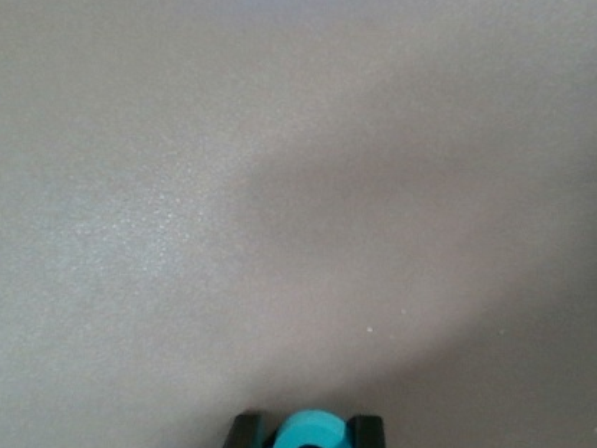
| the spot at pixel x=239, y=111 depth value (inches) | 6.0 |
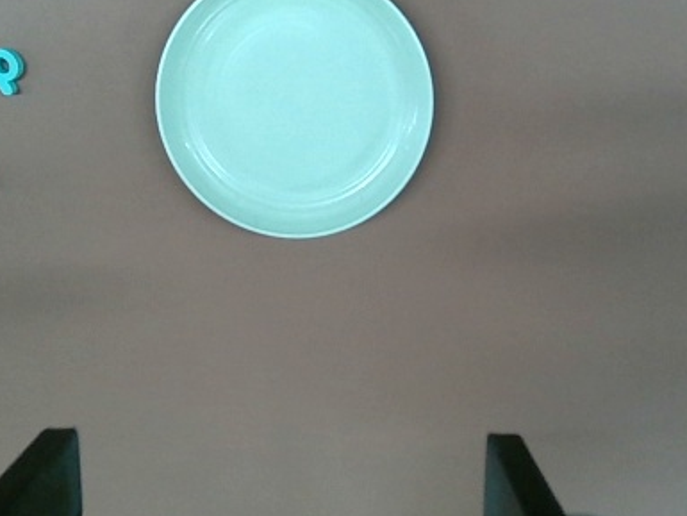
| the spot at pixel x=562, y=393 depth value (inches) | 23.5 |
